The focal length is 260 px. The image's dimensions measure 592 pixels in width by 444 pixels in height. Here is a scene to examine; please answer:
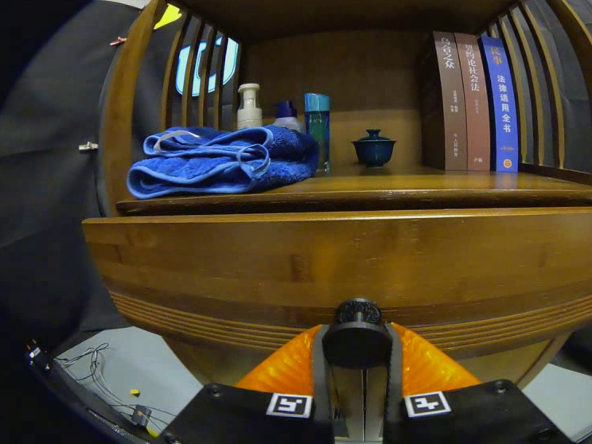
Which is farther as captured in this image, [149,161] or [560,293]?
[149,161]

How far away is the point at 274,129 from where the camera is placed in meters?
0.232

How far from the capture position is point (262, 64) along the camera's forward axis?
481mm

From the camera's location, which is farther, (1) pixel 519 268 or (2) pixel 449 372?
(1) pixel 519 268

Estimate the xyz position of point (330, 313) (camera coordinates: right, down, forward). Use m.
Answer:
(0.019, 0.065, 0.153)

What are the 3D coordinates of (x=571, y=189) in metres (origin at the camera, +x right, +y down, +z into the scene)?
(0.230, -0.033, 0.126)

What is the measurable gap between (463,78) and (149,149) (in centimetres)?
42.4

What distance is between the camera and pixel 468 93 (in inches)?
10.62

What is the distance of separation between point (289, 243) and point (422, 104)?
1.473ft

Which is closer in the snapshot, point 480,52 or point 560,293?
point 560,293

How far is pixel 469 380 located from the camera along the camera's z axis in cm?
6.4

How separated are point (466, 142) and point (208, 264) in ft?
1.199

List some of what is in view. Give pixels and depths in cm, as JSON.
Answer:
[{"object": "counter", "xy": [360, 187], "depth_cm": 19.1}, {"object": "drawer knob", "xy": [357, 312], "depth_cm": 13.3}]

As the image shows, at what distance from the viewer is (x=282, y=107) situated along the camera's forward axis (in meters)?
0.407

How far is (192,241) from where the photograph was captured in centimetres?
16.5

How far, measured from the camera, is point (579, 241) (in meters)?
0.095

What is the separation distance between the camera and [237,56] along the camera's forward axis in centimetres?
46.3

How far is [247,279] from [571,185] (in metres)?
0.316
